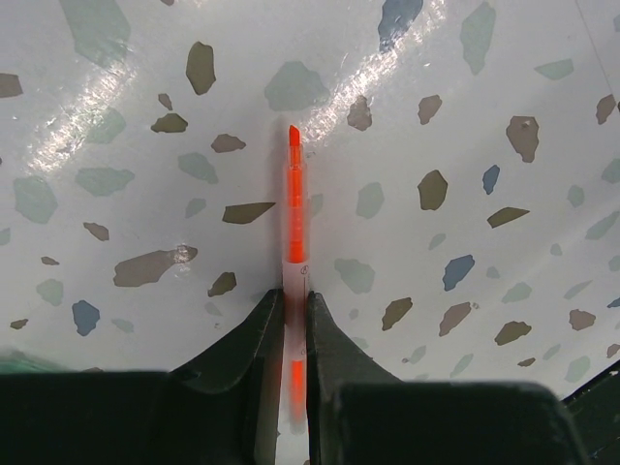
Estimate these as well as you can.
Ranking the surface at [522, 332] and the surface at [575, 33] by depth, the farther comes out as the surface at [522, 332].
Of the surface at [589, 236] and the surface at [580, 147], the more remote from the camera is the surface at [589, 236].
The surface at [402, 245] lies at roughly fifteen centimetres from the camera.
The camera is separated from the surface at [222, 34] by eleven centimetres.
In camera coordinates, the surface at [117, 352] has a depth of fifteen centimetres.
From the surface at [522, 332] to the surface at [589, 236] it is six centimetres.
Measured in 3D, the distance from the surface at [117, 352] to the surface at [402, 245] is twelve centimetres.
